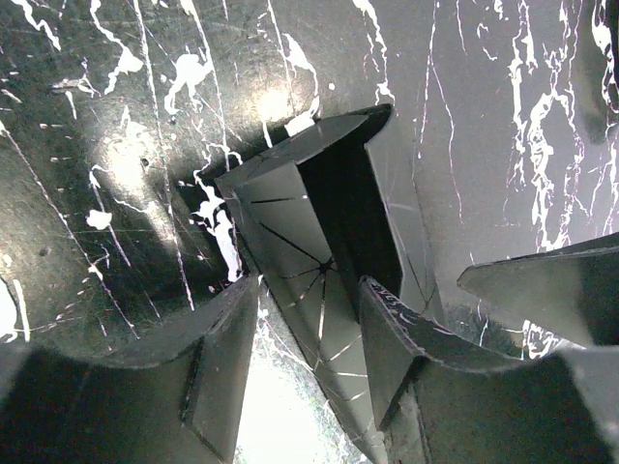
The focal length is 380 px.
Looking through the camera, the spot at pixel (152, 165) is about 0.12 meters away.
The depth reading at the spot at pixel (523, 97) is 0.22 meters.
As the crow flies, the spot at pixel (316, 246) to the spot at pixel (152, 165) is 0.06 meters.
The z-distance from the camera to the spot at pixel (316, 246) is 0.14 meters.
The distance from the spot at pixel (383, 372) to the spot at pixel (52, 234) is 0.11 meters.
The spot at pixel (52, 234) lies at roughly 0.11 meters from the camera.
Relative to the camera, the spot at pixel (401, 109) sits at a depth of 0.17 meters.
